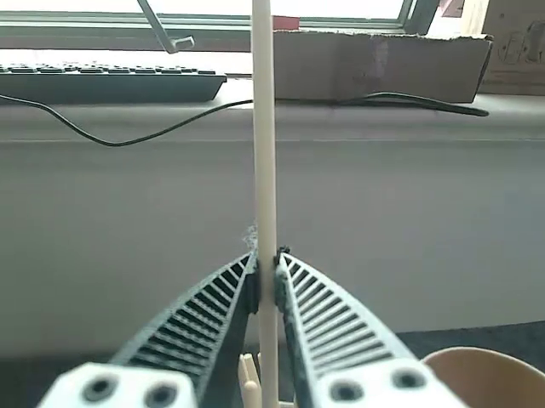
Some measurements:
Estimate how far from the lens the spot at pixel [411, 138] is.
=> The spot at pixel [411, 138] lies at roughly 35.1 centimeters from the camera.
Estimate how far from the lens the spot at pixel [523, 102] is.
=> The spot at pixel [523, 102] lies at roughly 37.4 centimeters from the camera.
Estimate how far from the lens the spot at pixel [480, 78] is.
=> The spot at pixel [480, 78] lies at roughly 31.3 centimeters from the camera.
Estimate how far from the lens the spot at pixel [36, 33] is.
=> The spot at pixel [36, 33] lies at roughly 58.7 centimeters from the camera.
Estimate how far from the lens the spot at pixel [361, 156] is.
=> The spot at pixel [361, 156] lies at roughly 36.6 centimeters from the camera.
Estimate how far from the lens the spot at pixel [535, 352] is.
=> The spot at pixel [535, 352] lies at roughly 44.1 centimeters from the camera.
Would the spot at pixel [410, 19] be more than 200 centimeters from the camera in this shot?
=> No.
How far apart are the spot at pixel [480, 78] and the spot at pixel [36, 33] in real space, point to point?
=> Between the spot at pixel [480, 78] and the spot at pixel [36, 33], the distance is 61.8 centimeters.
